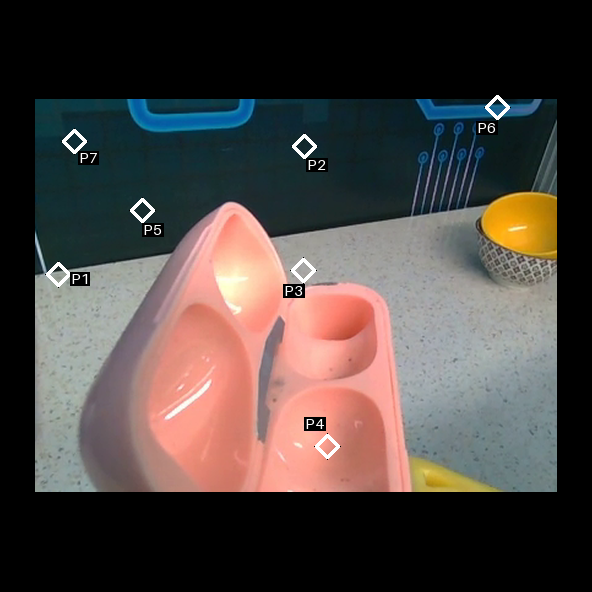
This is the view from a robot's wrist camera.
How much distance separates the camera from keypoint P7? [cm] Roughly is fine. 48 centimeters
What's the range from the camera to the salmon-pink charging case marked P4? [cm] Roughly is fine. 7 centimeters
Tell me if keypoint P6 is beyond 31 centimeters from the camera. Yes
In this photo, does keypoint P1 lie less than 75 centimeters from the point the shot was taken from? Yes
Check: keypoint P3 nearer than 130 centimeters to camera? Yes
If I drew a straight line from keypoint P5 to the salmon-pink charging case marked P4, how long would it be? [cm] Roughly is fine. 52 centimeters
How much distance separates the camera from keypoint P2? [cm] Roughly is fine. 59 centimeters
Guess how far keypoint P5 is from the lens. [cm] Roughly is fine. 55 centimeters
